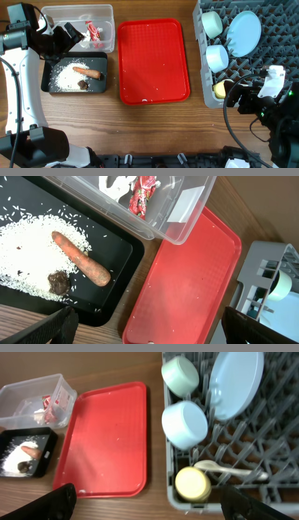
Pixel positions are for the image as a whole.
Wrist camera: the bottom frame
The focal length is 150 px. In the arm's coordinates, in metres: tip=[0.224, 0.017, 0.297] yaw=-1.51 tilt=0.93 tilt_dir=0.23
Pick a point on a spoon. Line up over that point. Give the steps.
Spoon: pixel (231, 470)
Where the gripper would land: (174, 506)
Gap right in the picture ≈ 0.129 m
Gap up in the picture ≈ 0.074 m
Picture right, in the arm's axes = (cos(yaw), sin(yaw)) = (cos(-1.51), sin(-1.51)) = (0.061, -0.998)
Picture up, in the arm's axes = (-sin(yaw), cos(yaw)) = (0.998, 0.061)
Move = gap right * picture right + gap up * picture up = 0.129 * (0.061, -0.998) + 0.074 * (0.998, 0.061) = (0.082, -0.124) m
New position = tip + move = (0.224, 0.017) + (0.082, -0.124) = (0.306, -0.107) m
Length of the move = sqrt(0.082^2 + (-0.124)^2) = 0.149 m
Lined up already (within 0.02 m)? 0.149 >= 0.02, so no
